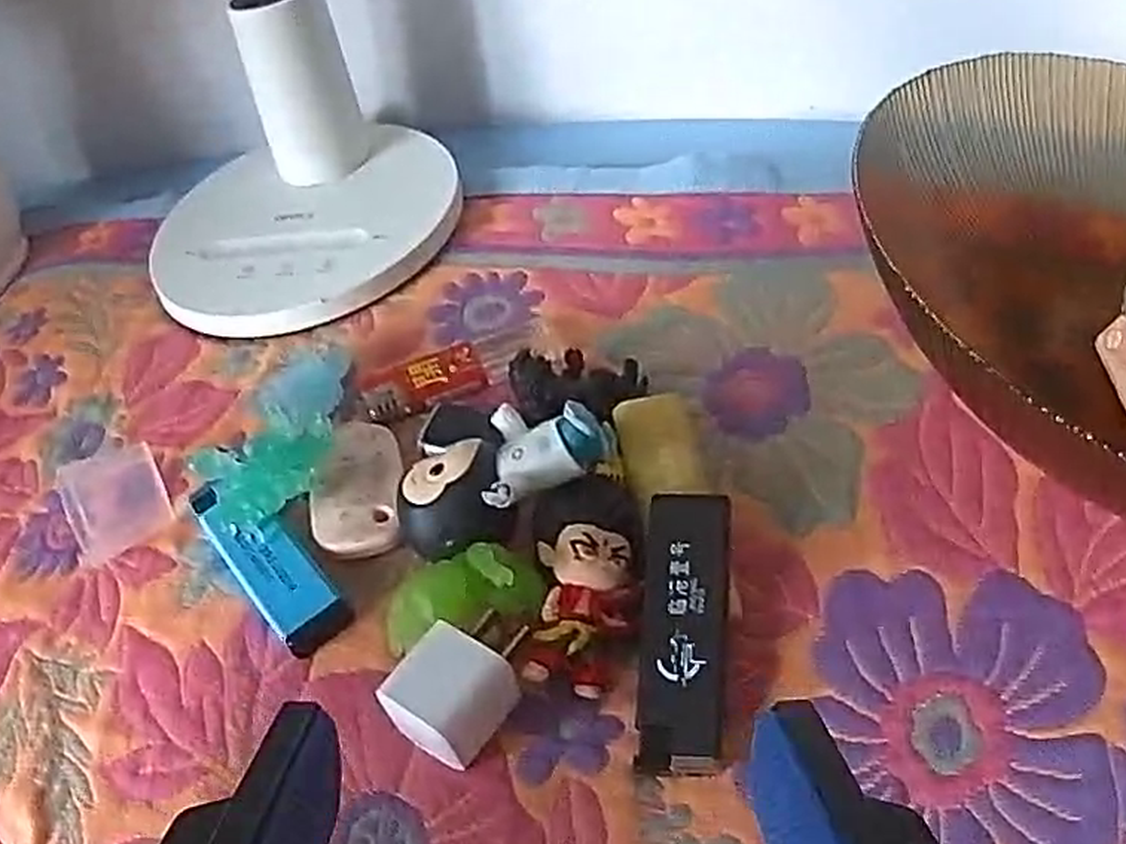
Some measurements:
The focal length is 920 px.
If a wiper moved leftward across the whole photo, which would it pass later, the red-clad figurine or the blue lighter? The blue lighter
From the camera's view, which way should the blue lighter not be slid if it is meant to get closer to the white cube near (448, 691) sideways: right or left? Left
Drag the floral cloth near (976, 669) horizontally toward the nearest side edge of the frame. Which of its sides is at the front, left or right? Right
